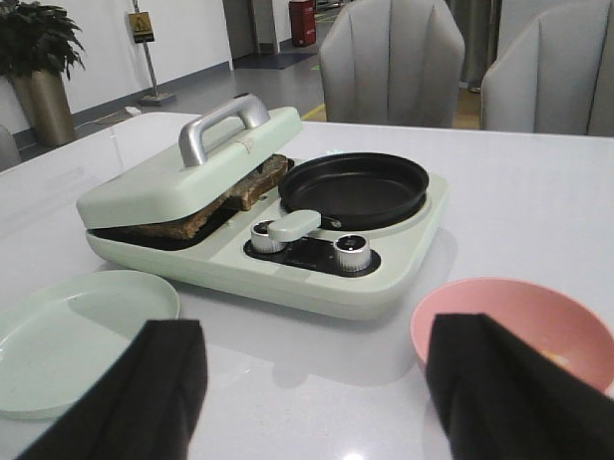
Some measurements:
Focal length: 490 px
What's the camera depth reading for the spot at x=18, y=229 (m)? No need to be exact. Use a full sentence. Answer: The spot at x=18, y=229 has a depth from the camera of 0.68 m.
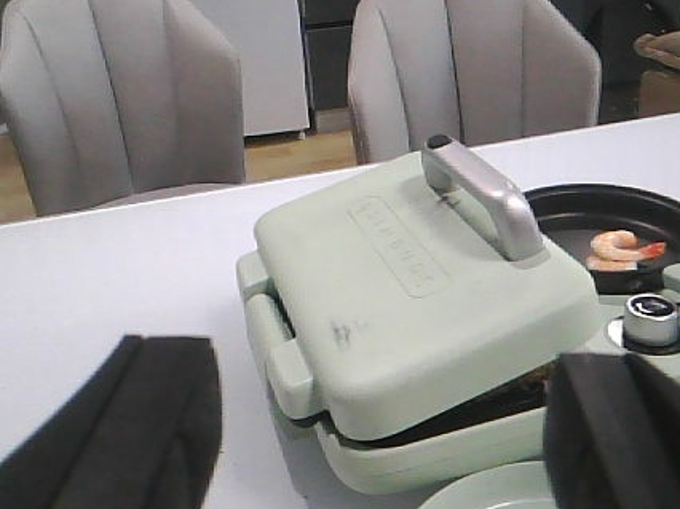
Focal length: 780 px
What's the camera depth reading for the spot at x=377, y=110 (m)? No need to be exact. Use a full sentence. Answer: The spot at x=377, y=110 has a depth from the camera of 1.37 m.
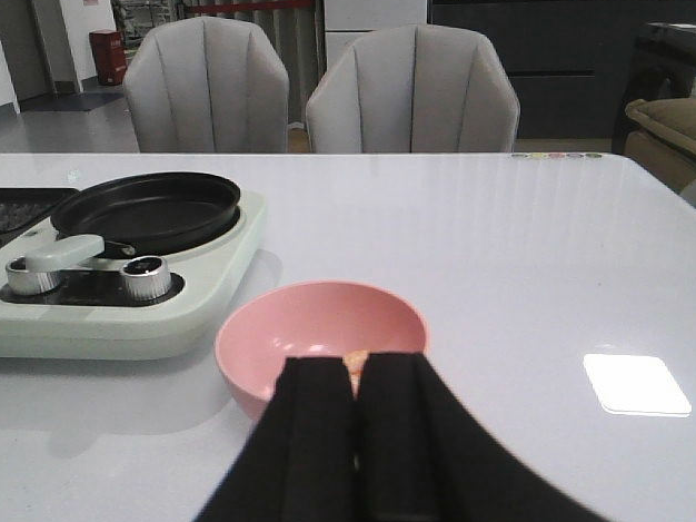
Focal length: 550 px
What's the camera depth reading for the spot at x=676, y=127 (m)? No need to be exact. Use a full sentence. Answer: The spot at x=676, y=127 has a depth from the camera of 1.38 m.
